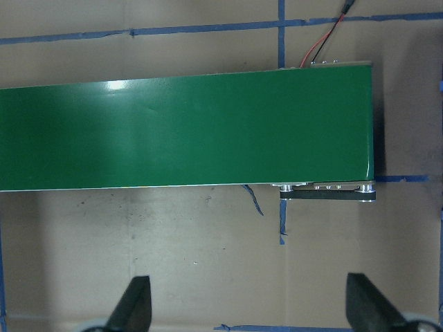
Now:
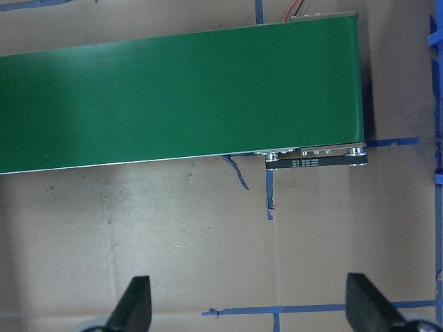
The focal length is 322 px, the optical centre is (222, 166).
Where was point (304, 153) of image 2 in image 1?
[316, 187]
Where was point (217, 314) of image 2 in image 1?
[228, 329]
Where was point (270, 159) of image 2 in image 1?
[285, 189]
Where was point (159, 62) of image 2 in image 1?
[188, 98]
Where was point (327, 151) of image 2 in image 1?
[338, 187]
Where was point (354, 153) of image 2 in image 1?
[363, 190]
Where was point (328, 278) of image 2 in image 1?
[334, 303]
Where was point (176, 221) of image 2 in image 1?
[195, 240]
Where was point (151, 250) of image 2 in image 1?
[170, 266]
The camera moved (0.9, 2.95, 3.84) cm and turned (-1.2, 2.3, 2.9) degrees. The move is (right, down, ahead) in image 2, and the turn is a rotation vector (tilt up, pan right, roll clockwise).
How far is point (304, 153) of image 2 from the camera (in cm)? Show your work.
Match in image 1: (316, 187)
Lens distortion: small
Corrected for the turn = (316, 187) rotated by (1.2, -2.3, -2.9) degrees = (303, 176)
Disparity in y = 176 - 153 = 23 px
Pixels from centre = 176 - 166 = 10 px
Depth = (focal length * move down - pixels from centre * move ahead) / disparity = (322 * 2.95 - 10 * 3.84) / 23 = (949.9 - 38.4) / 23 = 911.5 / 23 = 39.6 cm
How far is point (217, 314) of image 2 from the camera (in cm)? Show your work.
Match in image 1: (228, 329)
Lens distortion: small
Corrected for the turn = (228, 329) rotated by (1.2, -2.3, -2.9) degrees = (223, 320)
Disparity in x = 223 - 217 = 6 px, too small to triangulate
Depth ~ 49.0 cm
